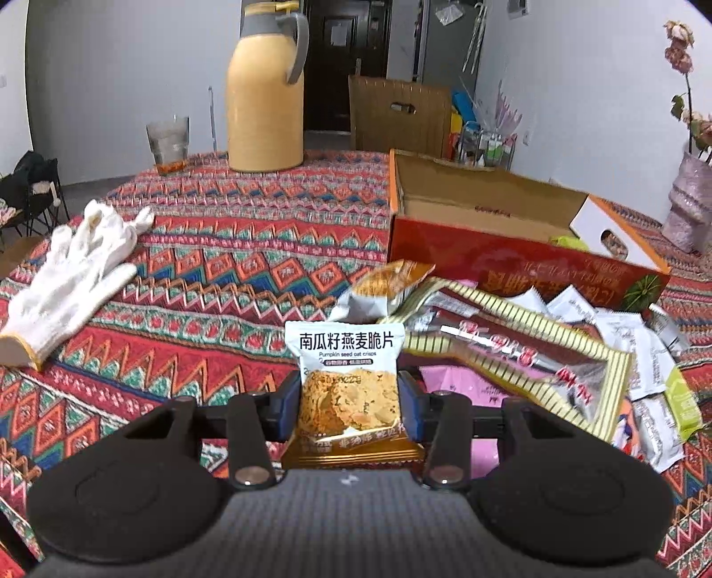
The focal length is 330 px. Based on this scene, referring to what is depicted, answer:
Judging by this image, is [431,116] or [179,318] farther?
[431,116]

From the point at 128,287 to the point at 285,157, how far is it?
1.204ft

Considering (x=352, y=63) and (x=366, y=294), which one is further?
(x=352, y=63)

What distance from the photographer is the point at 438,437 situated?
7.6 centimetres

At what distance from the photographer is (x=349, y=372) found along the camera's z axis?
0.465 ft

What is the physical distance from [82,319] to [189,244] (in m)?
0.145

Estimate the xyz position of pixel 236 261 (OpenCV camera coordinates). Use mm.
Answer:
(-112, -35, 311)

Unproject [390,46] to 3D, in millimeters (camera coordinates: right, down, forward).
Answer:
(531, -3412, 3553)

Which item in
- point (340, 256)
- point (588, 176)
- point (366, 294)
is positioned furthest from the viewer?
point (588, 176)

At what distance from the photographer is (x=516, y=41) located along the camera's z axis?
1531 millimetres

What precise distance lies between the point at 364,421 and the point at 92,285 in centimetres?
29.6

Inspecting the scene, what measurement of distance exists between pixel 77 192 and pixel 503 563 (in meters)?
3.967

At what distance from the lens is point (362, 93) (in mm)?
987

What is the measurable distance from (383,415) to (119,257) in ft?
1.038

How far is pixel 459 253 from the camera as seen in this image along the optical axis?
258 millimetres

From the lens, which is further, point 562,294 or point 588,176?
point 588,176

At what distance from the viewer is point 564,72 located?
1.112m

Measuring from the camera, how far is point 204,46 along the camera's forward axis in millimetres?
1894

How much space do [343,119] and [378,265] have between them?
4.674 m

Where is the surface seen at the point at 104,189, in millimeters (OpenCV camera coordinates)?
(-2444, -1065, 2501)

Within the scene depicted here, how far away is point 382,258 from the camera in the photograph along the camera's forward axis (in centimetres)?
32.9

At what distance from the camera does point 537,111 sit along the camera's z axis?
1.456 metres

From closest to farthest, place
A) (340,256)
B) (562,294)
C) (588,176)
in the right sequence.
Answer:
(562,294)
(340,256)
(588,176)
